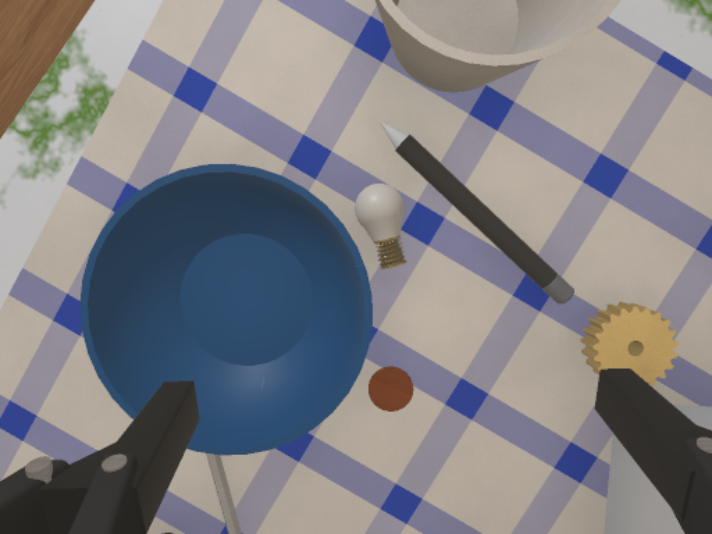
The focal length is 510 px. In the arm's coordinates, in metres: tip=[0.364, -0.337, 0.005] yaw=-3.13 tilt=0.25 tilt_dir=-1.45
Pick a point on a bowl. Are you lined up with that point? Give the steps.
Bowl: pixel (228, 305)
Where the gripper would land: (385, 326)
Offset right in the picture ≈ -0.070 m
Offset up in the picture ≈ 0.013 m
Picture right, in the arm's axes = (cos(yaw), sin(yaw)) = (cos(-3.13), sin(-3.13)) = (-1.000, -0.012)
Picture up, in the arm's axes = (-sin(yaw), cos(yaw)) = (0.012, -1.000)
Move = offset right × picture right + offset up × picture up = -0.070 × (-1.000, -0.012) + 0.013 × (0.012, -1.000) = (0.070, -0.012) m
Goal = tip + move = (0.364, -0.337) + (0.070, -0.012) = (0.434, -0.349) m
Length of the move = √(0.070² + (-0.012)²) = 0.071 m
Lined up (within 0.02 m)? 0.071 ≥ 0.02, so no
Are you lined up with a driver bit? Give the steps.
Driver bit: pixel (224, 494)
Where the gripper would land: (385, 326)
Offset right in the picture ≈ -0.076 m
Offset up in the picture ≈ -0.074 m
Picture right, in the arm's axes = (cos(yaw), sin(yaw)) = (cos(-3.13), sin(-3.13)) = (-1.000, -0.012)
Picture up, in the arm's axes = (-sin(yaw), cos(yaw)) = (0.012, -1.000)
Move = offset right × picture right + offset up × picture up = -0.076 × (-1.000, -0.012) + (-0.074) × (0.012, -1.000) = (0.075, 0.075) m
Goal = tip + move = (0.364, -0.337) + (0.075, 0.075) = (0.439, -0.262) m
Length of the move = √(0.075² + 0.075²) = 0.106 m
Lined up (within 0.02 m)? 0.106 ≥ 0.02, so no
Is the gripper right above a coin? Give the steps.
Coin: pixel (391, 388)
Where the gripper would land: (385, 326)
Offset right in the picture ≈ 0.002 m
Offset up in the picture ≈ -0.028 m
Picture right, in the arm's axes = (cos(yaw), sin(yaw)) = (cos(-3.13), sin(-3.13)) = (-1.000, -0.012)
Picture up, in the arm's axes = (-sin(yaw), cos(yaw)) = (0.012, -1.000)
Move = offset right × picture right + offset up × picture up = 0.002 × (-1.000, -0.012) + (-0.028) × (0.012, -1.000) = (-0.002, 0.028) m
Goal = tip + move = (0.364, -0.337) + (-0.002, 0.028) = (0.362, -0.309) m
Length of the move = √((-0.002)² + 0.028²) = 0.028 m
Lined up (within 0.02 m)? 0.028 ≥ 0.02, so no
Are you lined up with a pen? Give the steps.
Pen: pixel (480, 214)
Where the gripper would land: (385, 326)
Offset right in the picture ≈ 0.041 m
Offset up in the picture ≈ 0.050 m
Picture right, in the arm's axes = (cos(yaw), sin(yaw)) = (cos(-3.13), sin(-3.13)) = (-1.000, -0.012)
Picture up, in the arm's axes = (-sin(yaw), cos(yaw)) = (0.012, -1.000)
Move = offset right × picture right + offset up × picture up = 0.041 × (-1.000, -0.012) + 0.050 × (0.012, -1.000) = (-0.040, -0.050) m
Goal = tip + move = (0.364, -0.337) + (-0.040, -0.050) = (0.324, -0.387) m
Length of the move = √((-0.040)² + (-0.050)²) = 0.064 m
Lined up (within 0.02 m)? 0.064 ≥ 0.02, so no
